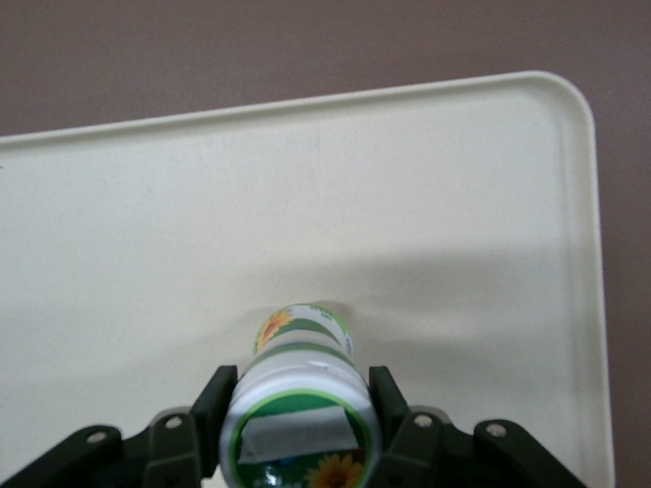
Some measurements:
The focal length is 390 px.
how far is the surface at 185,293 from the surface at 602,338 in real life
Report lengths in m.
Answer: 0.243 m
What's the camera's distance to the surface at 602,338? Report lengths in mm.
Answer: 223 mm
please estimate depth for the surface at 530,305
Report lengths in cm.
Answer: 23.0 cm
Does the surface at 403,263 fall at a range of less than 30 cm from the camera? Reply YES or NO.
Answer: YES
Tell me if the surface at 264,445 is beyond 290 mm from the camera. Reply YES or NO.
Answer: NO
